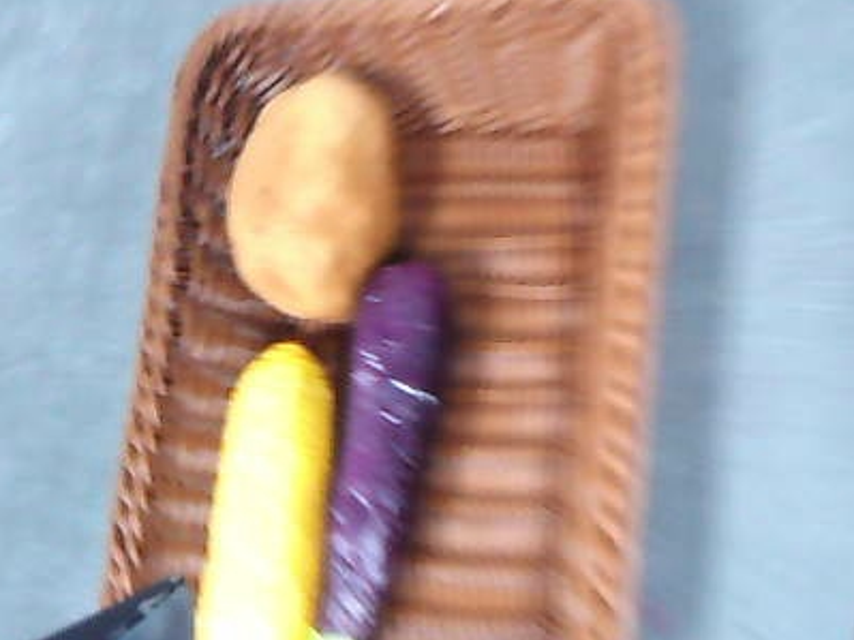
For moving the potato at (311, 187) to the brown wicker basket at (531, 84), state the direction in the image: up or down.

up

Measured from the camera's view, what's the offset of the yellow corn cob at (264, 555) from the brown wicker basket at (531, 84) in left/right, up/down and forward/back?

96mm left, then 178mm down, then 24mm back

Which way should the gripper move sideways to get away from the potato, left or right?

right

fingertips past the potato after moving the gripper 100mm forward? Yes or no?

no

